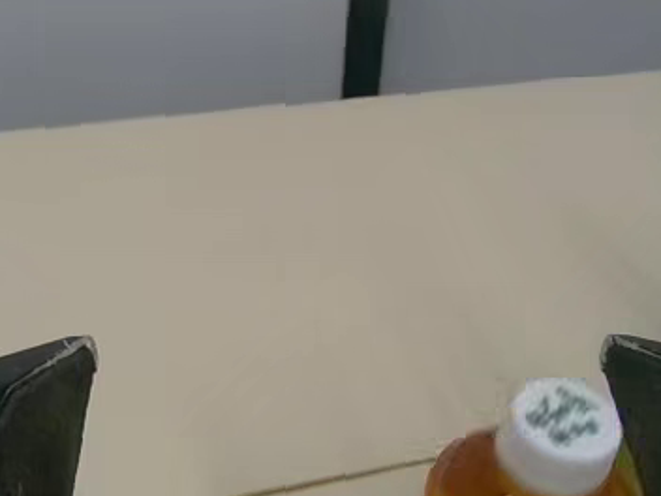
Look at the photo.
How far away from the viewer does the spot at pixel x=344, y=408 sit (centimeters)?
~38.9 centimeters.
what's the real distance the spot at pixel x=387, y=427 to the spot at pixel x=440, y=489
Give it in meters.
~0.165 meters.
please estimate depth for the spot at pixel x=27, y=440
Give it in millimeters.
~72 millimeters.
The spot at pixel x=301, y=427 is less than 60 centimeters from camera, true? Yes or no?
Yes.
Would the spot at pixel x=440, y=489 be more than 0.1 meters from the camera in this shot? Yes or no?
Yes.
